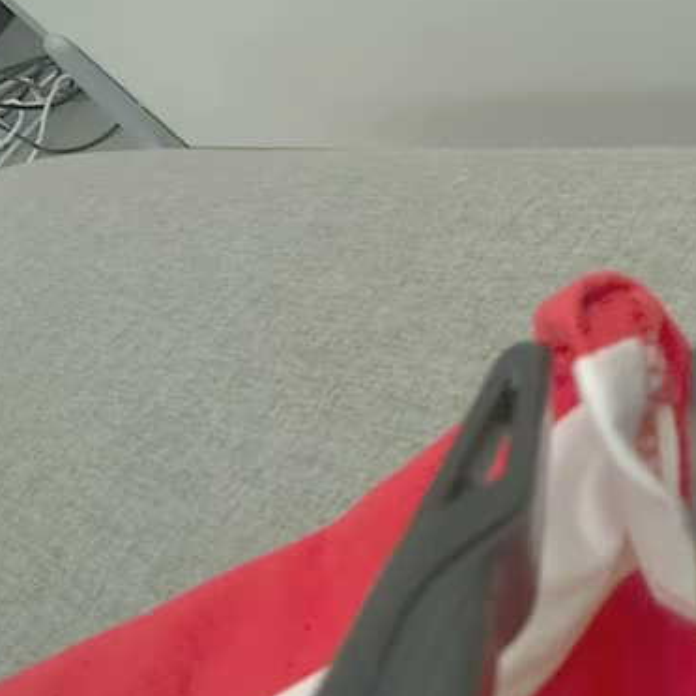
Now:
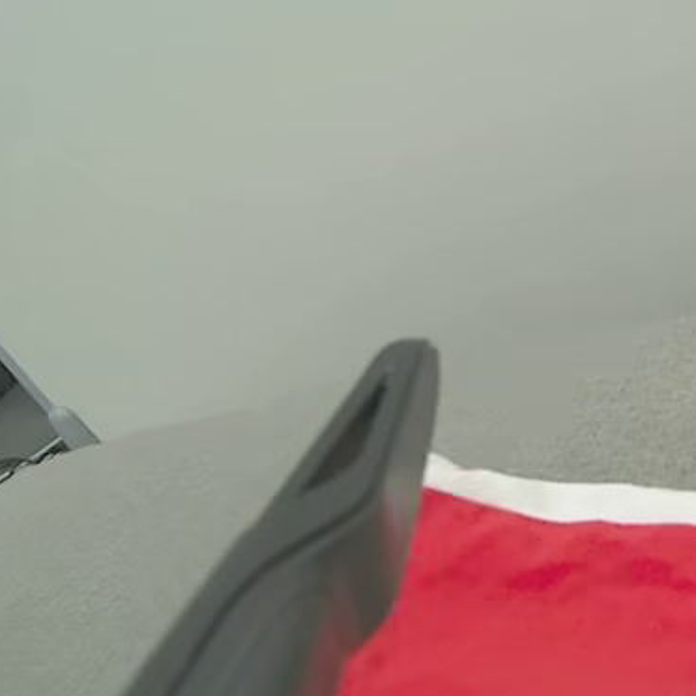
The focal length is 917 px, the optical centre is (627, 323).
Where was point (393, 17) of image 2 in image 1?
out of view
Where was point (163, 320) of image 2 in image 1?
out of view
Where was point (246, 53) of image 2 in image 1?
out of view
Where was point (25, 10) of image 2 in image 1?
out of view
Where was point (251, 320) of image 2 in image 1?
out of view
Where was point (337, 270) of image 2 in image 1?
out of view
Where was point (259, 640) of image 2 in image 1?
on the gripper
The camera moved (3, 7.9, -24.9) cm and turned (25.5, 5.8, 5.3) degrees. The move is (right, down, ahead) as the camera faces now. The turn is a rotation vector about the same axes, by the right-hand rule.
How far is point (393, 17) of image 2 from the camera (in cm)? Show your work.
Same point in image 1: out of view, so can't triangulate
Estimated depth ≈ 69.9 cm
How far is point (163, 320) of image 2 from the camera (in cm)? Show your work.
Same point in image 1: out of view, so can't triangulate
Estimated depth ≈ 99.4 cm
